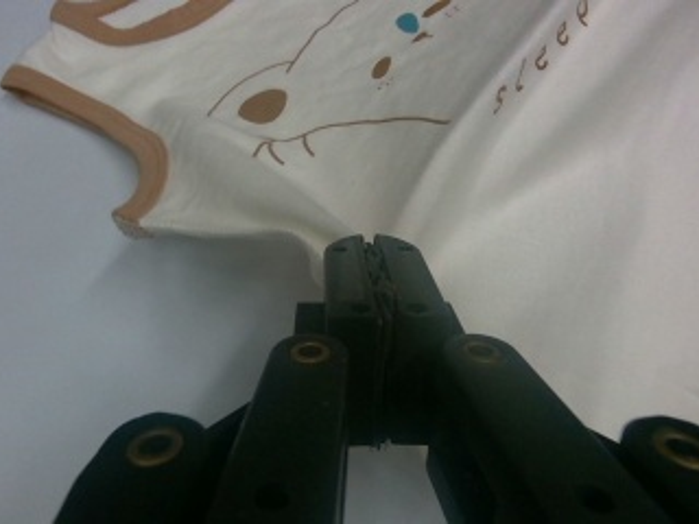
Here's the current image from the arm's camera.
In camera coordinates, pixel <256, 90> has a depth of 21.6 cm.
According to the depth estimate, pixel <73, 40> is 23.5 cm from the camera.
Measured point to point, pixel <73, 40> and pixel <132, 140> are 8.6 cm apart.
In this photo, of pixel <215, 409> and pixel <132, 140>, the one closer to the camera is pixel <215, 409>.
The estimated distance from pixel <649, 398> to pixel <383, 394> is 11.4 cm.
